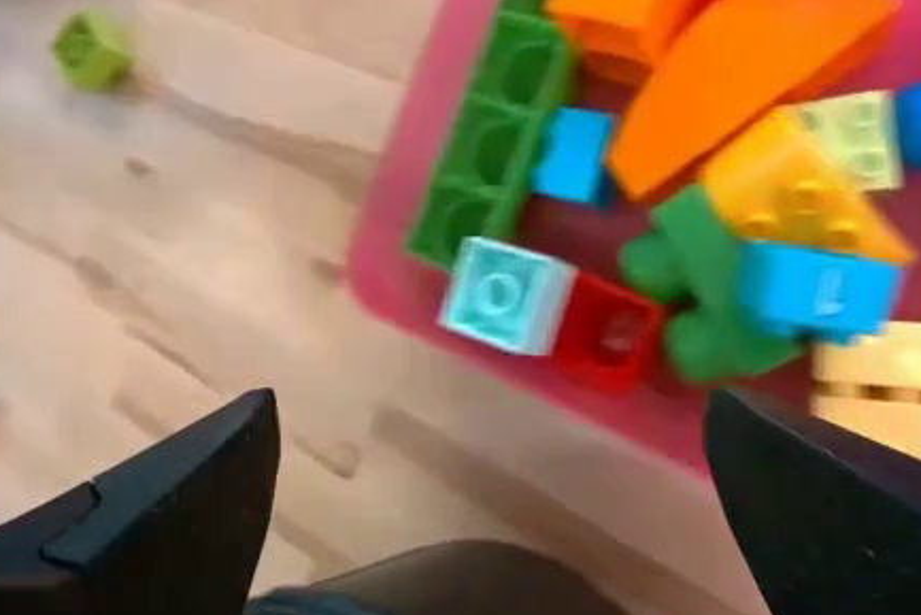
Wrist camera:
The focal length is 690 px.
Horizontally speaking, is the light blue block seen at (511, 281) between the small light-blue block seen at (817, 292) and the right edge of the image? -> no
To narrow the gap between the light blue block seen at (511, 281) and the pale yellow block seen at (907, 426) by nudging only the pale yellow block seen at (907, 426), which side of the pale yellow block seen at (907, 426) do you touch, left or right, in the camera's view? -> right
If I poke the small light-blue block seen at (817, 292) on its left side, will it slide toward the centre of the photo? -> no
Which of the pale yellow block seen at (907, 426) or the small light-blue block seen at (817, 292) sits with a smaller gap to the image's lower border? -> the pale yellow block
